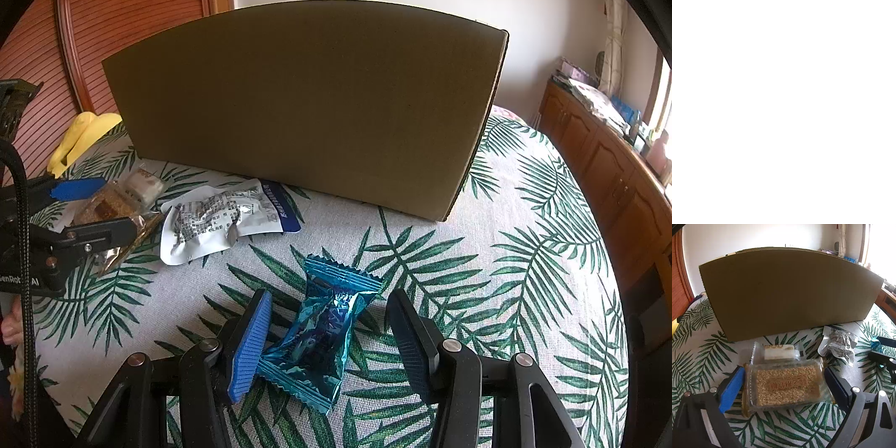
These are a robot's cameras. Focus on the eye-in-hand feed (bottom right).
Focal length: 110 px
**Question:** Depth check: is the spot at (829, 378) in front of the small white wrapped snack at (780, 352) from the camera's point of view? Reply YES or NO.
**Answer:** YES

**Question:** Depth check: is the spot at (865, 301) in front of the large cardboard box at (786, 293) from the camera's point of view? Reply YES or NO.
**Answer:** NO

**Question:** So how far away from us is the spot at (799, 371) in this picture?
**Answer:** 10.8 centimetres

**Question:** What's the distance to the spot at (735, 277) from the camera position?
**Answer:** 8.2 centimetres

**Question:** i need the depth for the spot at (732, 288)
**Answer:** 9.0 centimetres

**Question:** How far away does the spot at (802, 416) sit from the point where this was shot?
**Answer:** 8.9 centimetres

